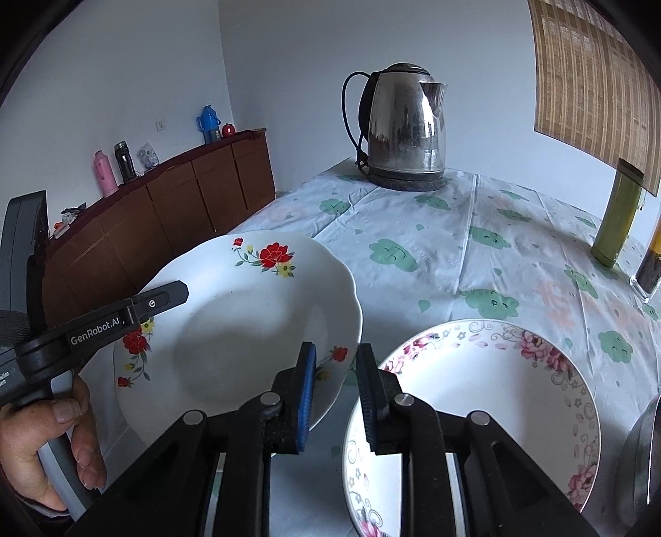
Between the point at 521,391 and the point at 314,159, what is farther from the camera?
the point at 314,159

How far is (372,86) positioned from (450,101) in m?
1.223

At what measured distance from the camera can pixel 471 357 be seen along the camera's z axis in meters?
0.158

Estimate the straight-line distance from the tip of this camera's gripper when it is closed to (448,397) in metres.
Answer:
0.089

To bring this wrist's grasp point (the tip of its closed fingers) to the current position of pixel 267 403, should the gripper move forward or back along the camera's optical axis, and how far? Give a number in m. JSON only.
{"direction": "back", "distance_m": 0.056}

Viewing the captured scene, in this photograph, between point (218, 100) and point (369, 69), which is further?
point (218, 100)

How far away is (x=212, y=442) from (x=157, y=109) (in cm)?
241.3

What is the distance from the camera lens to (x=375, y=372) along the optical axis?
0.093m

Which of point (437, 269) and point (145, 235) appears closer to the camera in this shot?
point (437, 269)

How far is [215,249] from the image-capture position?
18.9 cm

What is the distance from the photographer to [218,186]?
176.9 cm

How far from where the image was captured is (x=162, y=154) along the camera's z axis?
157.5 centimetres

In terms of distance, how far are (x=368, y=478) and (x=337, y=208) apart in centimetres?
35.2

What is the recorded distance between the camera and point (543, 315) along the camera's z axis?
19.1 cm

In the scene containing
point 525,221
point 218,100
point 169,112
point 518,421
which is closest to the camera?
point 518,421

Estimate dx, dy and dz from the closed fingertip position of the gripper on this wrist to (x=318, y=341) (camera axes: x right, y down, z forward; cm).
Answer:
(-0.9, -0.3, 1.8)

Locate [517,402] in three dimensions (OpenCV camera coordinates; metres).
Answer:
(0.133, 0.086, 0.132)

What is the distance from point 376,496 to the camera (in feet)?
0.327

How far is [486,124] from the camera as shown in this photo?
1.114 m

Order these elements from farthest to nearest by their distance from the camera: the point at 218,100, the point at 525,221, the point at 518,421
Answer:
the point at 218,100, the point at 525,221, the point at 518,421

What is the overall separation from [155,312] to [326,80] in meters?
1.963

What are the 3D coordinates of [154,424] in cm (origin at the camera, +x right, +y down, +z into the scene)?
(-10.3, 8.0, 10.2)

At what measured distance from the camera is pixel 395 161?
0.414m

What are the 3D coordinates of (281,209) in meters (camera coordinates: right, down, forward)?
(-0.083, -0.123, 0.397)

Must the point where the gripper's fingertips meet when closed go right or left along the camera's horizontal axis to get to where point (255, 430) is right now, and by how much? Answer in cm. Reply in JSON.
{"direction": "left", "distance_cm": 2.3}

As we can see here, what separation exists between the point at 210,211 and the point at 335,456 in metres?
2.037

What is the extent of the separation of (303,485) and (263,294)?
0.137 metres
